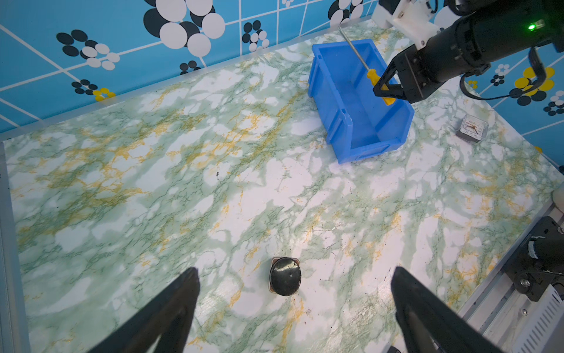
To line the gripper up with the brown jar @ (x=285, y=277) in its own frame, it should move 5 mm to the left and 154 mm down.
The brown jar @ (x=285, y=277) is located 190 mm from the end effector's fingertips.
